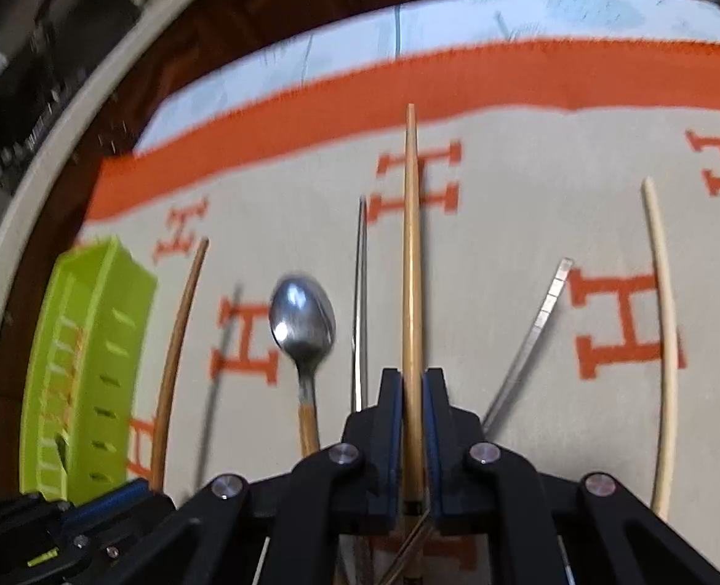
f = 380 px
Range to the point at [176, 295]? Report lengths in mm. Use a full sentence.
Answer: The point at [176, 295] has a depth from the camera of 223 mm.
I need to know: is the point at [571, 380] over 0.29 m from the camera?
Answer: no
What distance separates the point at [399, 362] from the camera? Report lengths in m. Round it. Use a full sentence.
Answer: The depth of the point at [399, 362] is 0.15 m.
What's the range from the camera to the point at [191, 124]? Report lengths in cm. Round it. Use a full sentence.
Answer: The point at [191, 124] has a depth from the camera of 34 cm.
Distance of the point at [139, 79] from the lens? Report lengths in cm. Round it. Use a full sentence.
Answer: The depth of the point at [139, 79] is 49 cm.
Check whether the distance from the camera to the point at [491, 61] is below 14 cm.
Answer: no
